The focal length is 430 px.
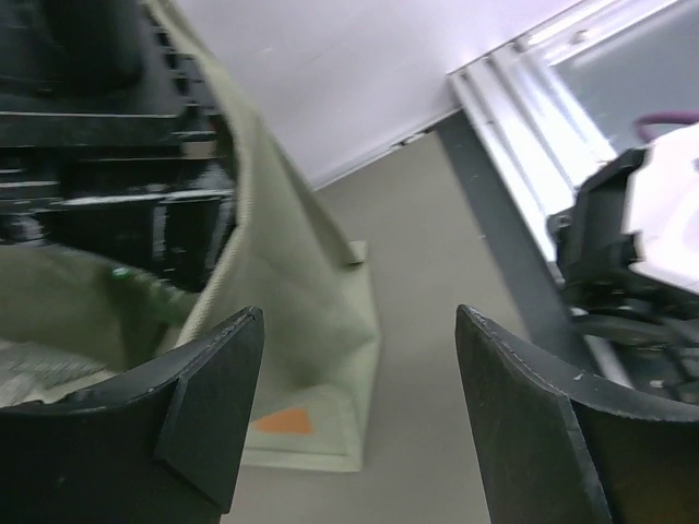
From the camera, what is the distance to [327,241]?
1.227ft

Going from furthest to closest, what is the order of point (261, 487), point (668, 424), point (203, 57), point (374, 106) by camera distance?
point (374, 106) → point (261, 487) → point (203, 57) → point (668, 424)

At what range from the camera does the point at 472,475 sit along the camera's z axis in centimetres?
32.0

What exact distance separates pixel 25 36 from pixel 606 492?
157 millimetres

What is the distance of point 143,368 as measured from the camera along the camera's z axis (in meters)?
0.093

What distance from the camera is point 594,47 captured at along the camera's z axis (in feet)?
1.359

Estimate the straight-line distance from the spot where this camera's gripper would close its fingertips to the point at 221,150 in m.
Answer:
0.079

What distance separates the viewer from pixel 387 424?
360 mm

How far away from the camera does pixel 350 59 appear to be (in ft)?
1.421

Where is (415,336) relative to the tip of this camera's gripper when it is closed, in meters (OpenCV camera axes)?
(0.053, 0.047, 0.231)

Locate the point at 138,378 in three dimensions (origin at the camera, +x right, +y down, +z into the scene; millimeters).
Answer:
(-44, 24, 87)

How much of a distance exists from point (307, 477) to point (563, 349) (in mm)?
240

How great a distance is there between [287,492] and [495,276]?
0.263 m

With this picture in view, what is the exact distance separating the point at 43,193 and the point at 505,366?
0.439ft

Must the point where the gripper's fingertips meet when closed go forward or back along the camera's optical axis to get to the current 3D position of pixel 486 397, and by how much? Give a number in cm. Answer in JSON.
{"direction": "back", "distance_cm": 3.6}

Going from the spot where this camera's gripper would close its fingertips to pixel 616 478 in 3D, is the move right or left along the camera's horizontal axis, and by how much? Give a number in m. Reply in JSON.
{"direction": "right", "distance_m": 0.035}

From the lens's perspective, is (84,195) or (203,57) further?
(203,57)

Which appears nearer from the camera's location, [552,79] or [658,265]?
[658,265]

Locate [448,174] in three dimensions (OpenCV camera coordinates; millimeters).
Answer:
(95, -90, 434)

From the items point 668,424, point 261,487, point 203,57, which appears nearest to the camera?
point 668,424

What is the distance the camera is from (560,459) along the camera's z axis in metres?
0.071

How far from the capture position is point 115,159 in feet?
0.444

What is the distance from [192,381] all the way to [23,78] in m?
0.095

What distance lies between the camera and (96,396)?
7.4 centimetres

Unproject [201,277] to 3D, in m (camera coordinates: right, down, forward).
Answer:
(-0.071, 0.007, 0.196)

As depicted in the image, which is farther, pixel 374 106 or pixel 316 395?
pixel 374 106

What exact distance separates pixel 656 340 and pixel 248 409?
0.696ft
